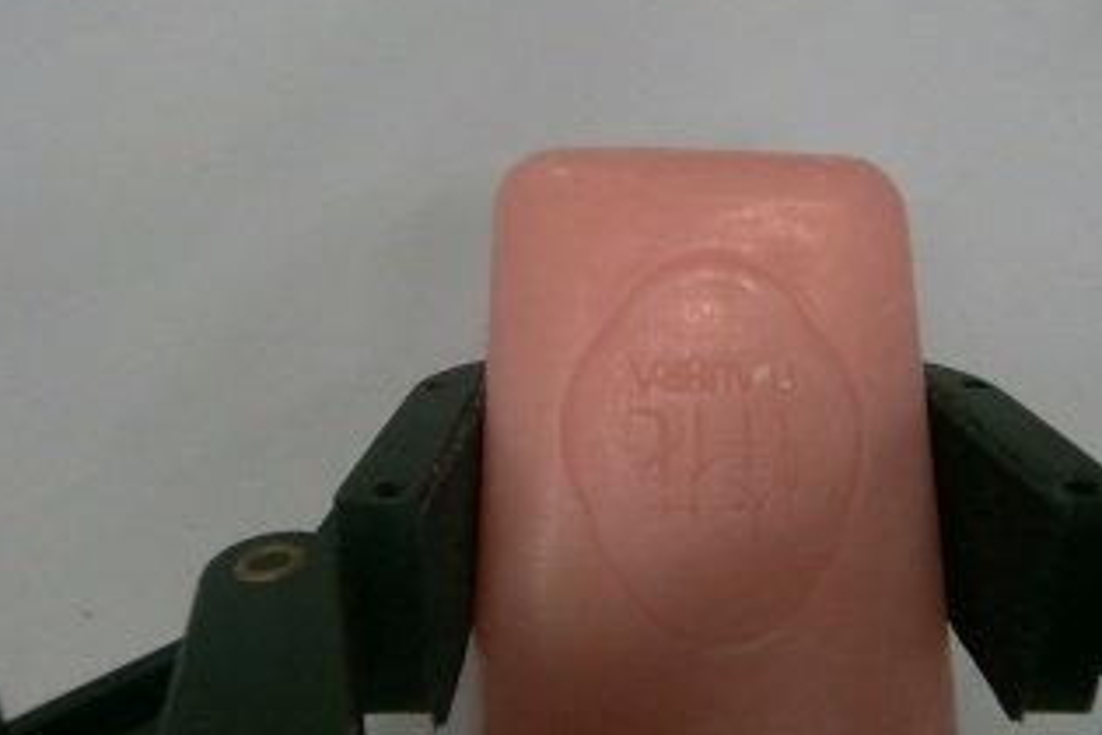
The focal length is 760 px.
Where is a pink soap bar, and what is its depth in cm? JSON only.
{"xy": [711, 600], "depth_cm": 7.6}
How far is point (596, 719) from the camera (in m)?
0.07
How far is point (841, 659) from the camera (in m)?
0.08
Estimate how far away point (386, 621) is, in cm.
6.9
